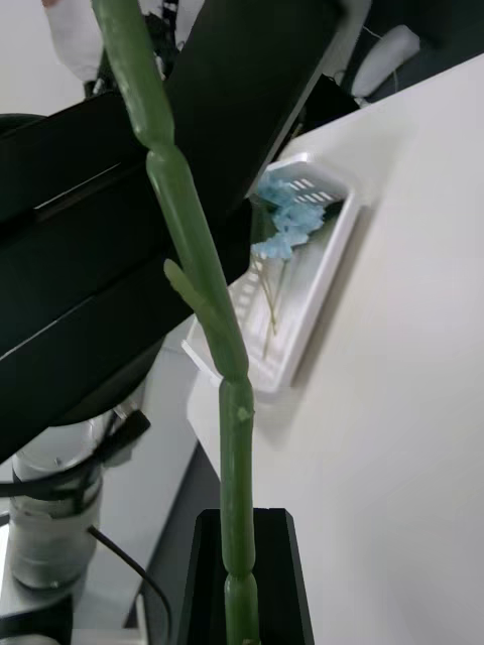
> What's the camera depth reading for pixel <266, 478>? Reply in plain English.
That's 60.6 cm.
> Estimate depth: pixel <149, 608>. Reply in plain English.
Close to 263.1 cm.
> Quick one: depth of pixel <418, 366>? Reply in plain English.
About 42.2 cm.
